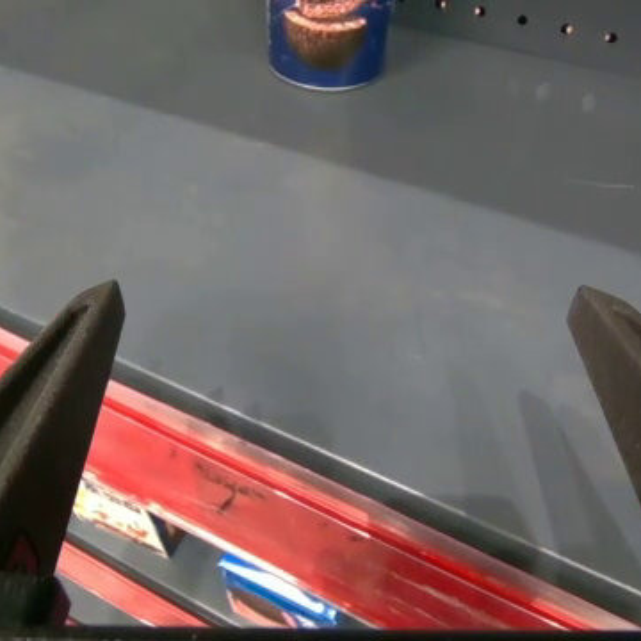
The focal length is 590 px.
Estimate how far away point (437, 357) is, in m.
0.18
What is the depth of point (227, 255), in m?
0.21
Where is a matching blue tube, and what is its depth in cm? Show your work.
Location: (326, 41)
Edge pixels: (269, 45), (385, 45)
Span in pixels = 385 − 269 = 116 px
Actual span ≈ 6.0 cm
Distance = focal length × actual span ÷ span in pixels = 590 × 6.0 ÷ 116 = 30.5 cm
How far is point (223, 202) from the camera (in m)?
0.23
